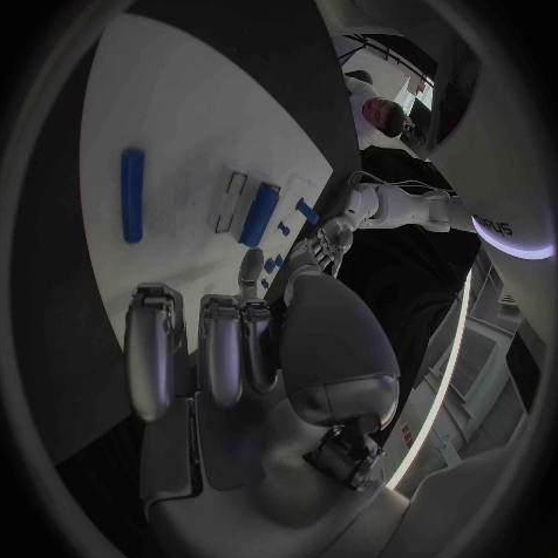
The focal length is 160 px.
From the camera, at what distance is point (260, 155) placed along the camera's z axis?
14.6 centimetres

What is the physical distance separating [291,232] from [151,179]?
289 millimetres

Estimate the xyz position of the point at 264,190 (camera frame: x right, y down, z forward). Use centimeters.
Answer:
(-1.5, -7.3, 15.3)

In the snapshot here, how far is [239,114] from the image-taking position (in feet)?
0.33

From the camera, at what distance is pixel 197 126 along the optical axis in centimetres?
8.2

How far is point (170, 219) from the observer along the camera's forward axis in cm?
11.1

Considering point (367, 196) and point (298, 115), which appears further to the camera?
point (367, 196)

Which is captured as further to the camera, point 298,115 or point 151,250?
point 298,115

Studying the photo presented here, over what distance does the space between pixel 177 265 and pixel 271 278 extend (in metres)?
0.30

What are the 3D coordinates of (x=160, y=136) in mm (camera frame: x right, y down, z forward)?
(-75, -73, 67)

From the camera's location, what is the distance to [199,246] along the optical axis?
15.9cm

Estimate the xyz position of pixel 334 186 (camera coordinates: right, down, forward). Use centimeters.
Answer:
(15.3, -20.1, 39.0)

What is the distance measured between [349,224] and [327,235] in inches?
2.68

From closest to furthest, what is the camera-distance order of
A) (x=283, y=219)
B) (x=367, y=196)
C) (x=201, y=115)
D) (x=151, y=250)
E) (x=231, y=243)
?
(x=201, y=115) < (x=151, y=250) < (x=231, y=243) < (x=283, y=219) < (x=367, y=196)

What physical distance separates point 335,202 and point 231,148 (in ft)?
1.50

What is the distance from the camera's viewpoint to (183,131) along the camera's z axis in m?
0.08

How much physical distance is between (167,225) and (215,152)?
0.06 metres

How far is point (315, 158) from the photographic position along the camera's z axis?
23.3cm

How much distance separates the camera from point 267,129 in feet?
0.43

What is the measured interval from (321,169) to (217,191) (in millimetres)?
223

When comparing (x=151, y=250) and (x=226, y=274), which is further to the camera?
(x=226, y=274)

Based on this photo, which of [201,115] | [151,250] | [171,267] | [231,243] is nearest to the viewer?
[201,115]

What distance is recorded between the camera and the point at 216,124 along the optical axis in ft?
0.30
